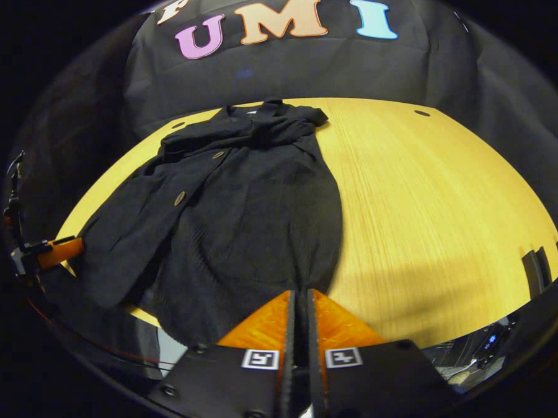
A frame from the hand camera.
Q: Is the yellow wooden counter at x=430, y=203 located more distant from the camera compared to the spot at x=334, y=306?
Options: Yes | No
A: Yes
